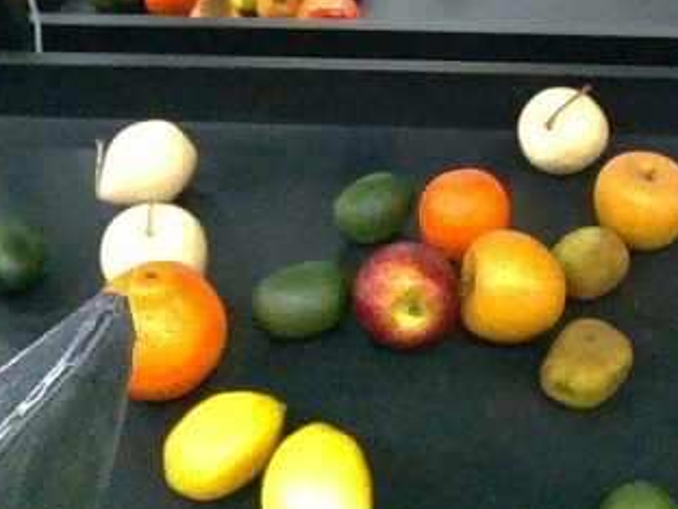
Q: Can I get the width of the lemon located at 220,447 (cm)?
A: 7.0
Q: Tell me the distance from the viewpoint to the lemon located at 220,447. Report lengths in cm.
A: 54.5
